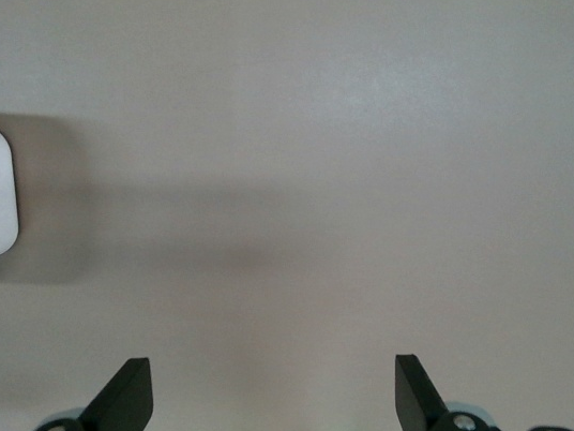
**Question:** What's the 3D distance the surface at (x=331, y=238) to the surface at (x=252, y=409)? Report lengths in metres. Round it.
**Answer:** roughly 0.32 metres

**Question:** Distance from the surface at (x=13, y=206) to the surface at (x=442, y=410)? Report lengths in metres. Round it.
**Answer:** Somewhere around 0.67 metres.

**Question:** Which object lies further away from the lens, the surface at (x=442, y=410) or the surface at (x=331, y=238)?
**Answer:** That's the surface at (x=331, y=238).

